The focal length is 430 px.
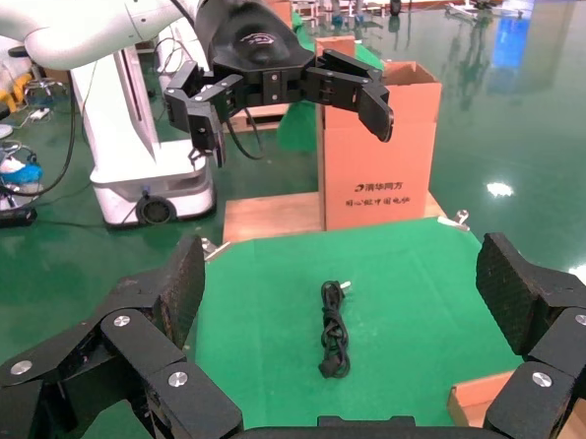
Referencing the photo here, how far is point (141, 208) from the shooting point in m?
2.206

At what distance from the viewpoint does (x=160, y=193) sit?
223.8cm

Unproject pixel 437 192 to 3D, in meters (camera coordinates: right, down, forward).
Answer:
(0.788, -0.147, 2.296)

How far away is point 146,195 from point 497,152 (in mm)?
2091

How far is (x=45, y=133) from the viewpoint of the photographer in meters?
3.483

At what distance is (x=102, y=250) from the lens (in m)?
2.174

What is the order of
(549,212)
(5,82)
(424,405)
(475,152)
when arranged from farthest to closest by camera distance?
(5,82), (475,152), (549,212), (424,405)

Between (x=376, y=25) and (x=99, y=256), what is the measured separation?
15.036 feet

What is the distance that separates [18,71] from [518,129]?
4.695 m

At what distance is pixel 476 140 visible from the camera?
9.148 ft

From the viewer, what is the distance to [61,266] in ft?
6.888

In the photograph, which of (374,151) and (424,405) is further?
(374,151)

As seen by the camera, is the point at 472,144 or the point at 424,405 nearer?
the point at 424,405

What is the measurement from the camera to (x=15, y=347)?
66.98 inches

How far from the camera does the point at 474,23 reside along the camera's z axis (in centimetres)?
525.9

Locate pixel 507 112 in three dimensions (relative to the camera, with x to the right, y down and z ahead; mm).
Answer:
(1605, -798, 3125)

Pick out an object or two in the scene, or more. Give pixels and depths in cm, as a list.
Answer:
- tall carton (377, 158): 154.9 cm

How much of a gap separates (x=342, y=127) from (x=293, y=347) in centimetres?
94.7
